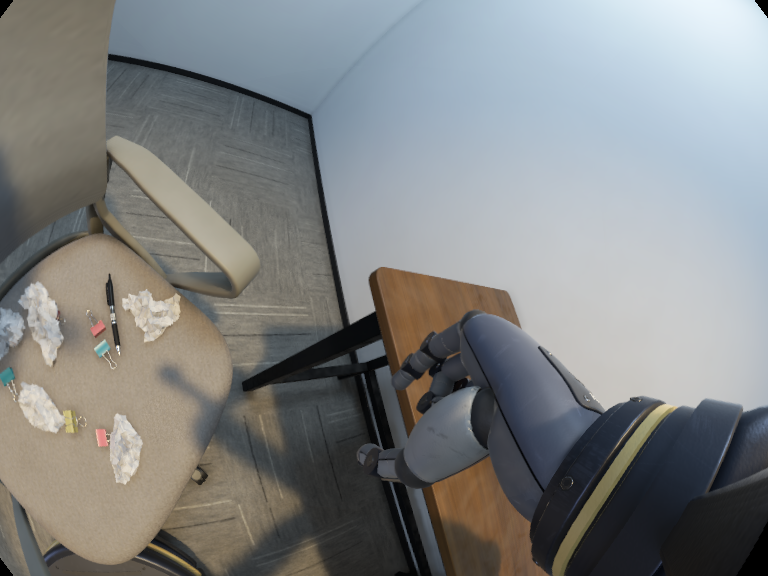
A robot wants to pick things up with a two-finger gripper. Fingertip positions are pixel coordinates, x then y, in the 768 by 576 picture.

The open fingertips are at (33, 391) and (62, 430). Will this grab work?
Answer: No

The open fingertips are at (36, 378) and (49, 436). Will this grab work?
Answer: Yes

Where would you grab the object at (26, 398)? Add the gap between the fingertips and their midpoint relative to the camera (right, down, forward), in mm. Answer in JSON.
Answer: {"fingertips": [[47, 435], [48, 386]], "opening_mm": 73, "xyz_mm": [-478, 174, 159]}

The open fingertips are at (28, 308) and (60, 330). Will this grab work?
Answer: No

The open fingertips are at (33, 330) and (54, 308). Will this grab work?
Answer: No

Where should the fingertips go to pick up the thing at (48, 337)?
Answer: [[27, 332], [61, 306]]

